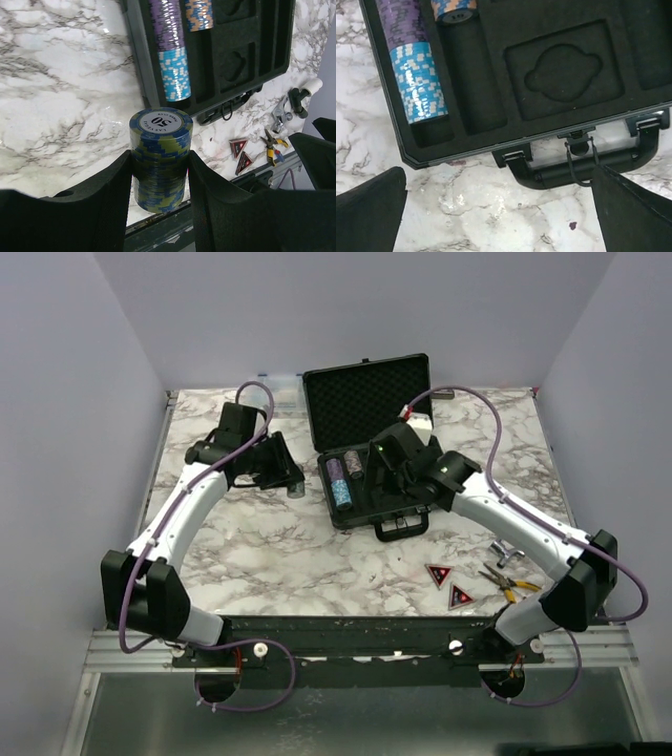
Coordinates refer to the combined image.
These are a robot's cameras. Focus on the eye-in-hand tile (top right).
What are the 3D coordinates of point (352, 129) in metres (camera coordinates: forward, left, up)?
(0.373, 0.177, -0.004)

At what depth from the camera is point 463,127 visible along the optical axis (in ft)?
0.959

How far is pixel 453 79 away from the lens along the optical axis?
0.967ft

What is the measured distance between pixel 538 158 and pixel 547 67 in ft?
0.320

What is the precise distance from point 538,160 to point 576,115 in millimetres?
82

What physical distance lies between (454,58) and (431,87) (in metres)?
0.039

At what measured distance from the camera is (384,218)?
123 mm

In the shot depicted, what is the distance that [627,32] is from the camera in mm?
276

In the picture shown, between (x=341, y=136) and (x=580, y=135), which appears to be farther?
(x=341, y=136)

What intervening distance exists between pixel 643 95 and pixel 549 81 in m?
0.083

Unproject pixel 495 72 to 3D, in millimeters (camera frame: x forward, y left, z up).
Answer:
(282, 8, 47)

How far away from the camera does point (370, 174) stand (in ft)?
1.226

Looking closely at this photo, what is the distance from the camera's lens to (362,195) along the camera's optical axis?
107 mm

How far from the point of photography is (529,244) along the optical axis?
13.59 inches

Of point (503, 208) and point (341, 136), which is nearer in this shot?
point (503, 208)

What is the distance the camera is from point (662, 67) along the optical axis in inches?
10.84

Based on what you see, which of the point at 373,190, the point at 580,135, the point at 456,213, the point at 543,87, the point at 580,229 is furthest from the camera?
the point at 456,213

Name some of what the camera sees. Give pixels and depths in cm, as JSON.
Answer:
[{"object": "case handle", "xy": [585, 167], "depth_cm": 30.3}]
